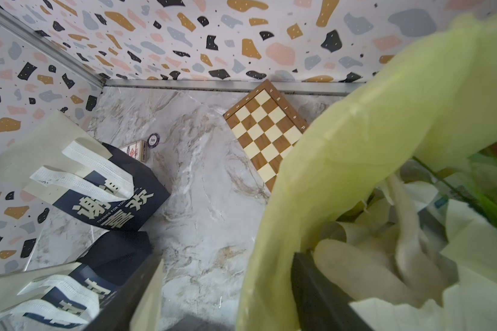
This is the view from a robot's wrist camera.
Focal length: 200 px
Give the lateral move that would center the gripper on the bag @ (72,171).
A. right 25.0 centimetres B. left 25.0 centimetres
B
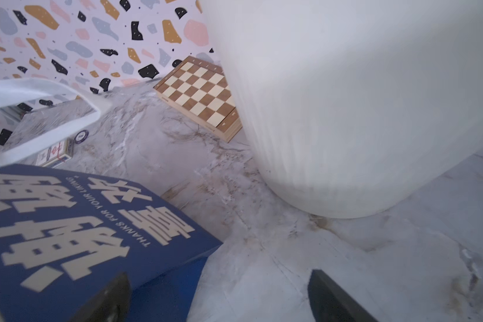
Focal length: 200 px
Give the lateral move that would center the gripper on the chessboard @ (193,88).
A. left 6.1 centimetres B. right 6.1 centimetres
A
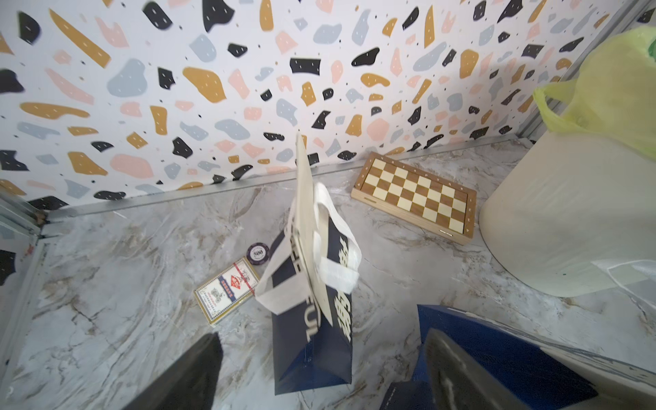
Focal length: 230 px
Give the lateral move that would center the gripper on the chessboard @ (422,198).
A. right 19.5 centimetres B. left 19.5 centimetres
A
